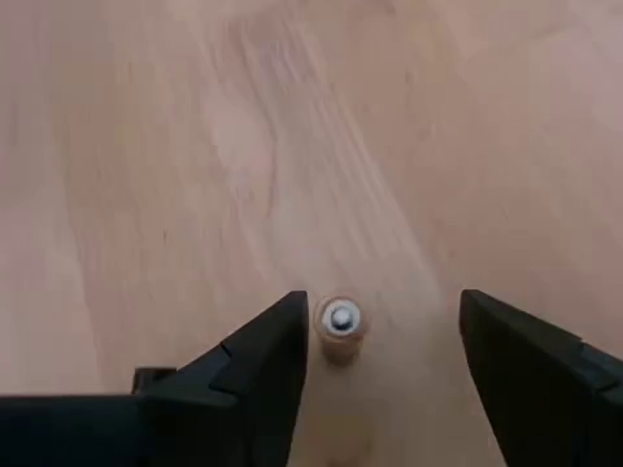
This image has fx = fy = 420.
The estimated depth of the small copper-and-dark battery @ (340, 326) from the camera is 4.4 inches.
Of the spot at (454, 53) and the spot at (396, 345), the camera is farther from the spot at (454, 53).
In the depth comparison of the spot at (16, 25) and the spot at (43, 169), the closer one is the spot at (43, 169).
